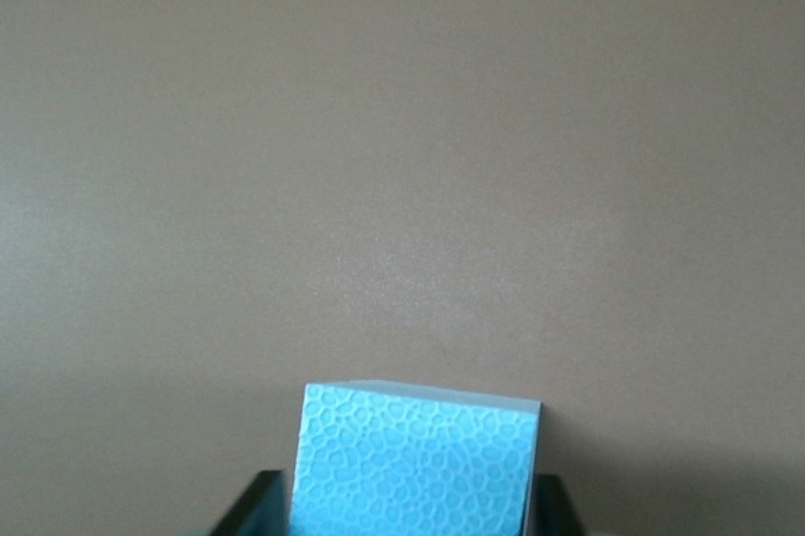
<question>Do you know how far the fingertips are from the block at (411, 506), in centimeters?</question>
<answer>Roughly 3.1 cm.</answer>
